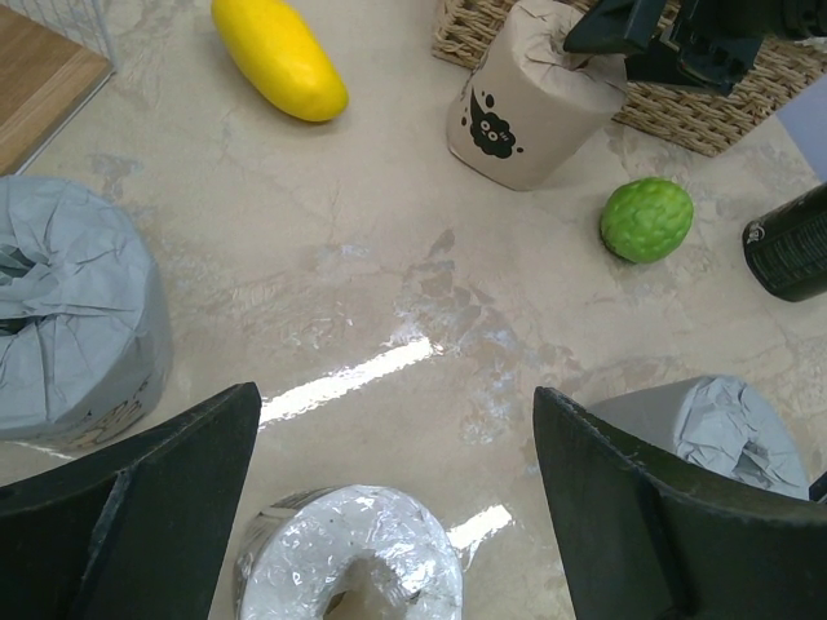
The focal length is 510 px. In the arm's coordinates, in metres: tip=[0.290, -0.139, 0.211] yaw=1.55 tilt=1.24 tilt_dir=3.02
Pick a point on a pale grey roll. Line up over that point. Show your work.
Pale grey roll: at (71, 324)
Spot straight below the gripper: (313, 463)
Error right in the picture ≈ -0.113 m
Error up in the picture ≈ 0.038 m
Picture right, in the arm's axes = (cos(yaw), sin(yaw)) = (cos(1.55), sin(1.55)) = (0.021, 1.000)
Picture up, in the arm's axes = (-sin(yaw), cos(yaw)) = (-1.000, 0.021)
Move = error right × picture right + error up × picture up = -0.113 × (0.021, 1.000) + 0.038 × (-1.000, 0.021) = (-0.040, -0.112) m
New position = tip + move = (0.290, -0.139) + (-0.040, -0.112) = (0.250, -0.251) m
Distance to move = √((-0.040)² + (-0.112)²) = 0.119 m
Lined up before moving (within 0.02 m)? 0.119 ≥ 0.02, so no
